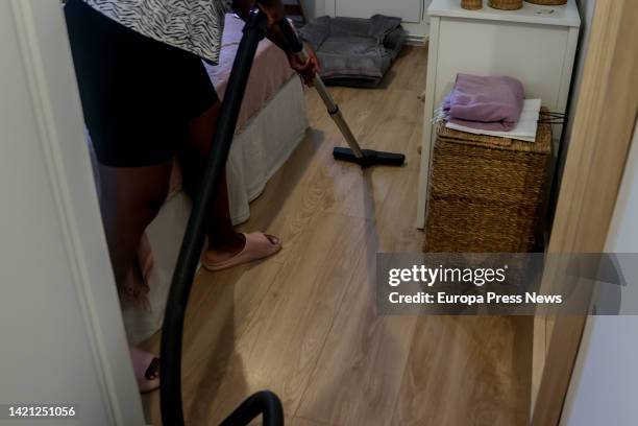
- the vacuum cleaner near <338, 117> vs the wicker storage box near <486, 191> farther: vacuum cleaner
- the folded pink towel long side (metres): 0.26
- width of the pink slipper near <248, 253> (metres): 0.10
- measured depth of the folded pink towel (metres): 3.36
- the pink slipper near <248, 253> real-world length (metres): 0.28
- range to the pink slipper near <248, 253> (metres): 3.69
